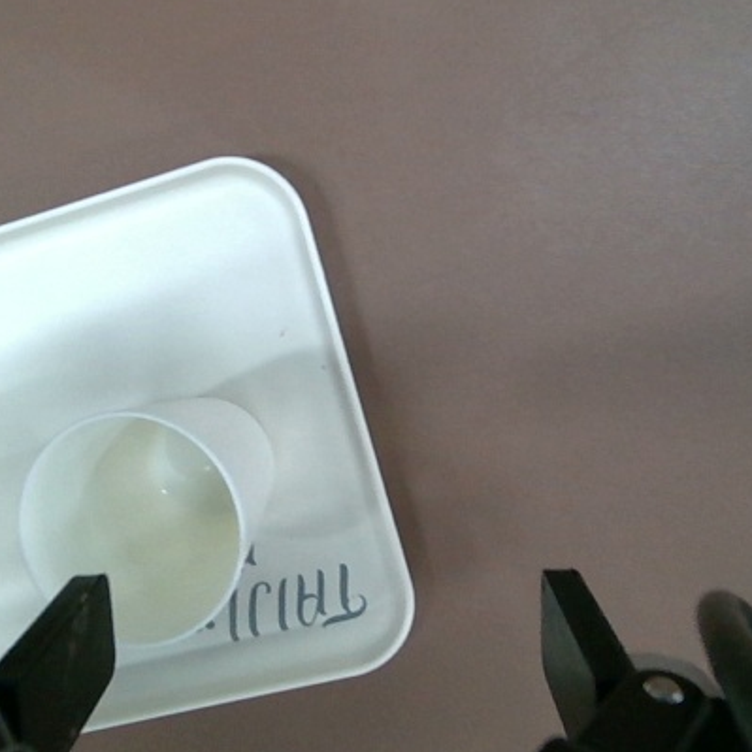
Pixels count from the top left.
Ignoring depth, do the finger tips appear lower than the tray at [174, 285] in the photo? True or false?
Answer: true
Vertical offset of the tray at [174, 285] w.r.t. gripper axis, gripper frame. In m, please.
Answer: 0.056 up
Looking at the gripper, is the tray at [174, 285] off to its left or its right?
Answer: left
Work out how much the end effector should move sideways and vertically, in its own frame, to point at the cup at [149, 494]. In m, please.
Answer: 0.085 left, 0.034 down
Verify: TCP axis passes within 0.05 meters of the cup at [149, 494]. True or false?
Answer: false
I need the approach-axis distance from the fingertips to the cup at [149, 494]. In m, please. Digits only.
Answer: 0.149
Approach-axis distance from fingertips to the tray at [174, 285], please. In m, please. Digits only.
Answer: 0.152
